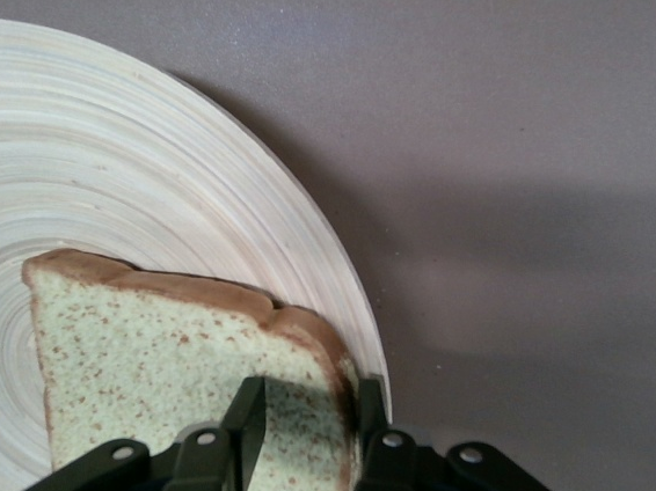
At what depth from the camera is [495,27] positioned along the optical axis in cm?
16.3

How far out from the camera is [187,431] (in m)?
0.148

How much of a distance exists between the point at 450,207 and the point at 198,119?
0.101 m

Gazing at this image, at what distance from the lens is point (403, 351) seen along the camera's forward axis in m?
0.199

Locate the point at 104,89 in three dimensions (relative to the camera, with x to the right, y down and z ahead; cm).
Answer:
(-7.6, -5.3, 15.4)

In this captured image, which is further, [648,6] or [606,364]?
[606,364]

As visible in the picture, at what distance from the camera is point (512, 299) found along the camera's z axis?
0.186 m

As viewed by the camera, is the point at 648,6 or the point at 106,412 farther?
the point at 106,412

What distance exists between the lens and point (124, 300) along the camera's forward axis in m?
0.167

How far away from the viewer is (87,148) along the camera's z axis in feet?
0.558

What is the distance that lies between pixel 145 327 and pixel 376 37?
0.140 m

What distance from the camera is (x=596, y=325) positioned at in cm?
18.3

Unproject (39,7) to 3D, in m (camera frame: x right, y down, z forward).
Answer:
(-0.119, -0.099, 0.188)

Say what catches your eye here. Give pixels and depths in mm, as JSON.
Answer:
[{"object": "plate", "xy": [143, 182], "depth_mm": 171}]

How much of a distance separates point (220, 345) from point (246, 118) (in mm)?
91

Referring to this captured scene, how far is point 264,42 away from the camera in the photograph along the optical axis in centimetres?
17.7

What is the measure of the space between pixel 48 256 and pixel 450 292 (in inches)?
6.49
